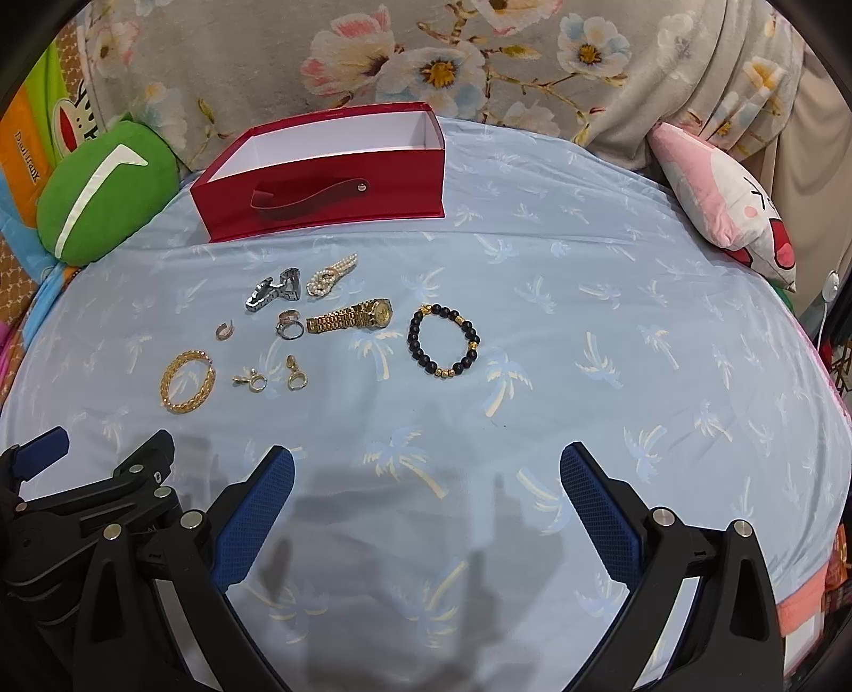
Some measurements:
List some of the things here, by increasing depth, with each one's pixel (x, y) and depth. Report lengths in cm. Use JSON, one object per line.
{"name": "gold bracelet", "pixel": [205, 390], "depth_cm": 21.9}
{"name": "gold earring", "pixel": [297, 380], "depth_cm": 23.1}
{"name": "black bead bracelet", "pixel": [430, 367], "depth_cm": 23.6}
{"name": "gold wristwatch", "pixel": [375, 313], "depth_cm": 25.6}
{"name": "gold ring", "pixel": [224, 331], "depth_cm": 26.0}
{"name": "red box", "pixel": [381, 161], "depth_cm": 31.5}

